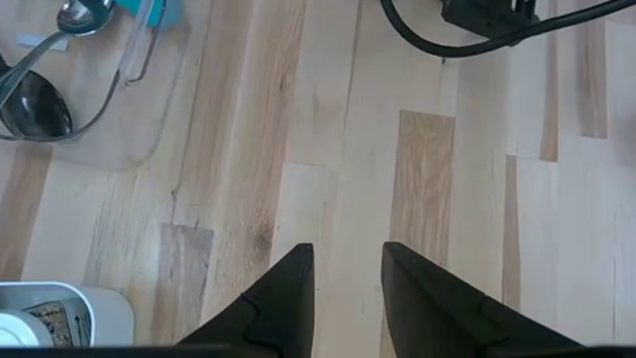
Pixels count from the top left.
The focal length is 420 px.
How far away does the spot at pixel column 515, row 159 sit from the point where this was shot?
A) 0.230m B) 0.340m C) 0.155m D) 0.105m

B) 0.340m

So how far away from us is the spot at pixel column 389, row 184 in this picture?
A) 0.329m B) 0.603m

A) 0.329m

Depth-wise, which is further back, the spot at pixel column 418, row 231 or the spot at pixel column 529, row 17?
A) the spot at pixel column 418, row 231 B) the spot at pixel column 529, row 17

A) the spot at pixel column 418, row 231

Report the depth value at the spot at pixel column 100, row 160.
A) 0.223m B) 0.317m C) 0.645m D) 0.453m

B) 0.317m

how far away is the spot at pixel column 529, row 17 from the spot at pixel column 418, row 231
A) 0.078m B) 0.163m

B) 0.163m

What's the depth of the spot at pixel column 299, row 74 in this frame?
A) 0.179m B) 0.344m

B) 0.344m

Is distance camera to the spot at pixel column 349, row 132 smaller than 0.7m?
A) No B) Yes

B) Yes

